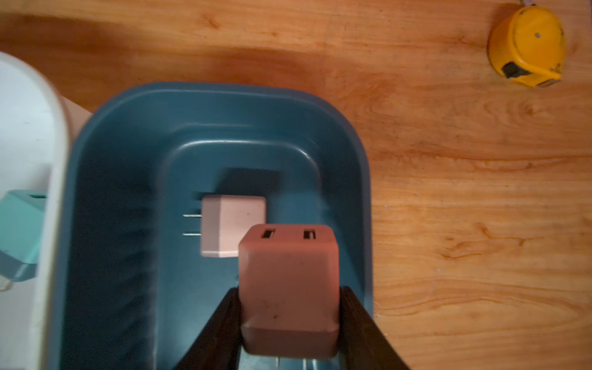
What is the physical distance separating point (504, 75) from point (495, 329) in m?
0.23

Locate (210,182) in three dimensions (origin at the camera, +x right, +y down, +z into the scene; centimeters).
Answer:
(-6.6, 0.2, 17.5)

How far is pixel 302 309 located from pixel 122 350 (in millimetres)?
150

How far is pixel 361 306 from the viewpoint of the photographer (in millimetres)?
75

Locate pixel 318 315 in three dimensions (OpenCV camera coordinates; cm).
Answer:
(1.0, 4.4, 7.2)

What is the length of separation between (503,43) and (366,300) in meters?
0.25

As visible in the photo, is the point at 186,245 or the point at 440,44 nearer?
the point at 186,245

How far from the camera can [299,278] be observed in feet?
0.24

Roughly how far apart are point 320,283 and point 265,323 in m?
0.02

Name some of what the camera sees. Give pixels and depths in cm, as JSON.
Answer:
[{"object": "yellow tape measure", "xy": [526, 48], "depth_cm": 18.7}, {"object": "pink plug", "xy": [288, 275], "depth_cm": 7.3}]

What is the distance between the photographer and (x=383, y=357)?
0.177 feet

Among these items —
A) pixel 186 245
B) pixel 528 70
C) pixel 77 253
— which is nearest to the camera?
pixel 77 253

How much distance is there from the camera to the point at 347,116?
192 mm

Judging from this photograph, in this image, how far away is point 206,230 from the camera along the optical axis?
14.7cm

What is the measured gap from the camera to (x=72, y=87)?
172 mm

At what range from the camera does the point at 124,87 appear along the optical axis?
0.575ft

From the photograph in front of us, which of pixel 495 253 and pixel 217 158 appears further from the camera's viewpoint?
pixel 495 253

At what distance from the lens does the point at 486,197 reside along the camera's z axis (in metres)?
0.20
